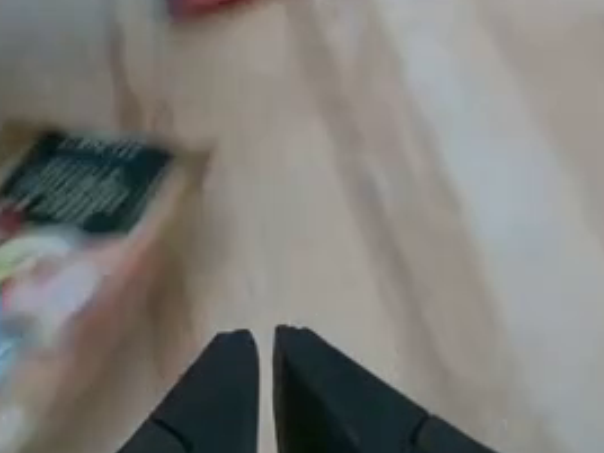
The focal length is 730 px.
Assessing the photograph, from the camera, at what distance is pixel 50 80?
0.187 metres

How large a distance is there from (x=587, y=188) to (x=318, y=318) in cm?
6.3

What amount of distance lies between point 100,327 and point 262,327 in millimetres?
33

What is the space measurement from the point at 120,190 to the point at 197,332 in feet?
0.125

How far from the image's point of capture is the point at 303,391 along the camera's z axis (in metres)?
0.087

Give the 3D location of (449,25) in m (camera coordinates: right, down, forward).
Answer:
(0.036, -0.050, 0.190)

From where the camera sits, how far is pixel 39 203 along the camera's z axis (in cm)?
16.1

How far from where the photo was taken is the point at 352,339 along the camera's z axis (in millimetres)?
147

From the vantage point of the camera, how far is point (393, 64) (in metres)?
0.184

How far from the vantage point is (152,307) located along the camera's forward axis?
0.496ft

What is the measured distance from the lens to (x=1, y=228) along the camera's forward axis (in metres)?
0.158

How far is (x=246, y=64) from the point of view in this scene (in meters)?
0.186

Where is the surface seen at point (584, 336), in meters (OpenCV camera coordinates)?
(0.052, 0.021, 0.146)

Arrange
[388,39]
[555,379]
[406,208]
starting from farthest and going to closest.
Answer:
[388,39], [406,208], [555,379]

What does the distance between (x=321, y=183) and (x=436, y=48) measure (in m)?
0.049

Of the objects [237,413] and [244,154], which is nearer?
[237,413]

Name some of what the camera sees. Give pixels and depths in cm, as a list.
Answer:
- beige sachet [25, 267]: 15.3 cm

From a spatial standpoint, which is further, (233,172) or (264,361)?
(233,172)
